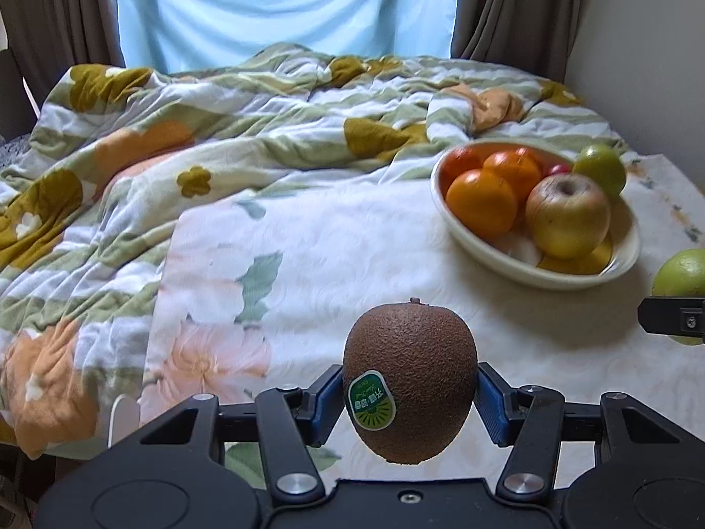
If the robot picked up the brown kiwi near (x=420, y=347), would it need to carry it left or right to reach the green fruit near (x=601, y=163)?
A: right
B: left
Answer: A
Is the width of the brown kiwi near (x=420, y=347) larger than 8 cm?
A: No
B: Yes
Answer: A
When the brown kiwi near (x=420, y=347) is the comparison point, does the green fruit near (x=601, y=163) sit farther from the camera or closer to it?
A: closer
B: farther
Answer: B
When the brown kiwi near (x=420, y=347) is moved to the green fruit near (x=601, y=163), is the motion up or down in the image?
A: down
B: up
Answer: B
